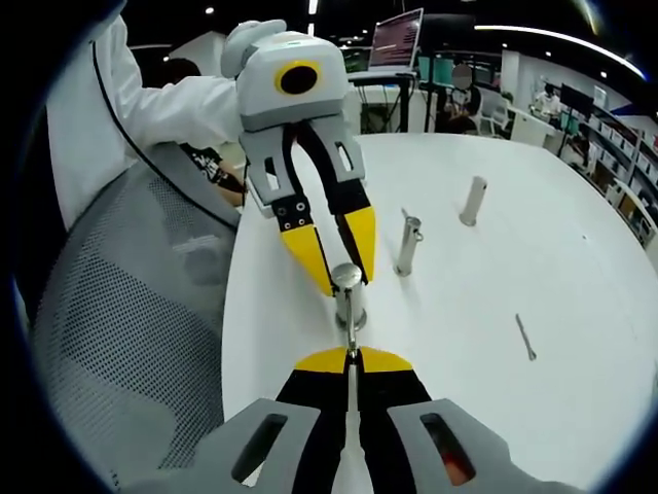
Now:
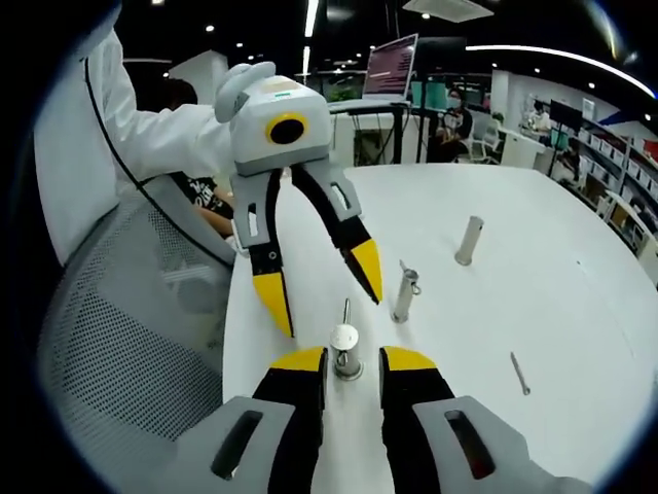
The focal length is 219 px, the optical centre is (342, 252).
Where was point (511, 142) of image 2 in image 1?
[520, 122]
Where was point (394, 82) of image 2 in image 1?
[400, 54]
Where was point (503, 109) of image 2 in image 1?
[513, 89]
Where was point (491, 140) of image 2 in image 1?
[500, 118]
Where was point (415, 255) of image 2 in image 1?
[419, 211]
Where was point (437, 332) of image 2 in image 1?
[441, 288]
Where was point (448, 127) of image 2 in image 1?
[456, 102]
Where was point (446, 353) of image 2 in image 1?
[450, 309]
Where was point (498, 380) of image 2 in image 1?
[502, 342]
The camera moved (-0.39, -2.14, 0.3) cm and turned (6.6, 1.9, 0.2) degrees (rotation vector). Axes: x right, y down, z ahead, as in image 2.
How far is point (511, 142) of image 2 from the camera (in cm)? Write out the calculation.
Match in image 1: (520, 122)
Lens distortion: too large to triangulate
Depth by eye ≈ 218.6 cm
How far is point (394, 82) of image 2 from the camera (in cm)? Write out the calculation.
Match in image 1: (400, 54)
Lens distortion: too large to triangulate
Depth by eye ≈ 52.1 cm
